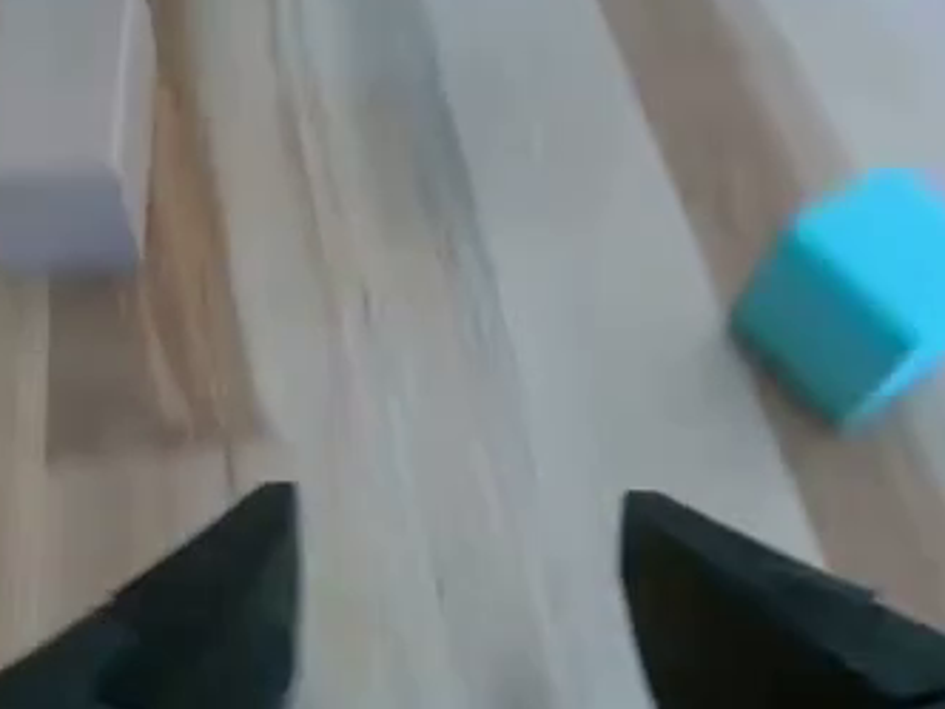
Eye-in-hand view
Splitting the image down the middle, would the right piece hold less or more of the teal cube at [872, 289] than the left piece? -> more
In a sideways sweep starting at the far right edge of the camera view, does the gripper line up with the tan block at [58, 112] after or before its current spot? -> after
Would pulling the tan block at [58, 112] toward the teal cube at [872, 289] mean dragging it to the right in the image? -> yes
